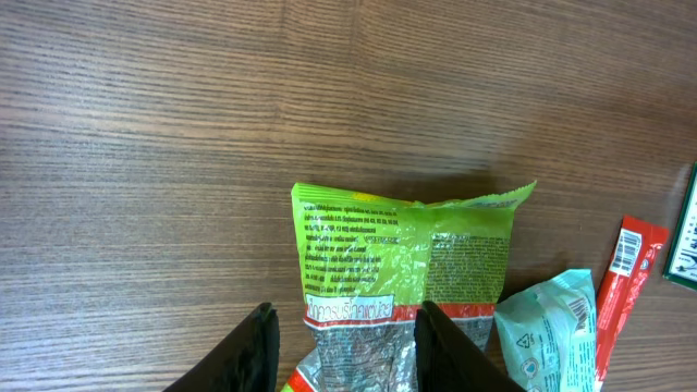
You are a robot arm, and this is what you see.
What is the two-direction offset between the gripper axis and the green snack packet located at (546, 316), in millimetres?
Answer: Right 125 millimetres, then down 93 millimetres.
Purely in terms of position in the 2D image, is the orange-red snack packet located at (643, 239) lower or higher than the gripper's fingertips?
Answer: Higher.
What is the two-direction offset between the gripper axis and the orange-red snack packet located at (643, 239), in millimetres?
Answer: Right 215 millimetres, then down 68 millimetres.
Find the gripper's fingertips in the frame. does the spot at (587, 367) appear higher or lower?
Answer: Lower.
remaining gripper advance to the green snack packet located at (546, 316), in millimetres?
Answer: About 95 millimetres.
